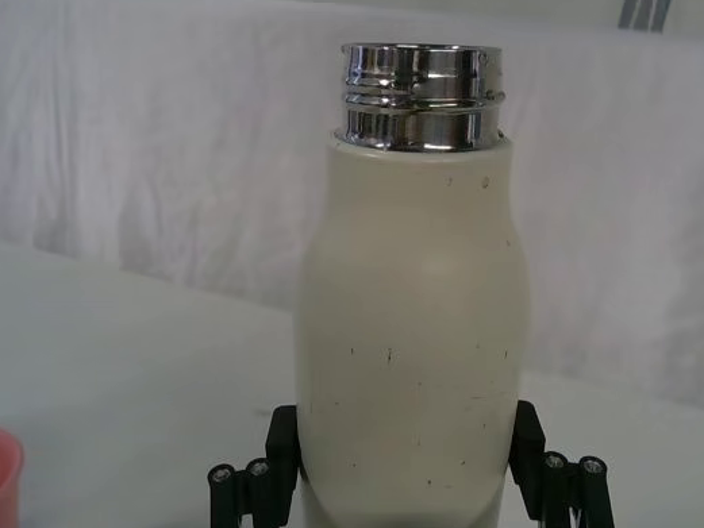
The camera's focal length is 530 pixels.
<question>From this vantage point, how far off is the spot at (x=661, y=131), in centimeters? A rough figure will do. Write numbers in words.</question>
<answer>Forty-five centimetres.</answer>
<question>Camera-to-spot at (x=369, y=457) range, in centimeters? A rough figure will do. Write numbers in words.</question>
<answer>Fourteen centimetres.</answer>
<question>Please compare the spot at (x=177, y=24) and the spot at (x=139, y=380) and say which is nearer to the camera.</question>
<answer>The spot at (x=139, y=380).</answer>
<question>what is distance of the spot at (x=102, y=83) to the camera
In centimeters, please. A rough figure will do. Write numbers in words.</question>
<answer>Sixty-four centimetres.</answer>
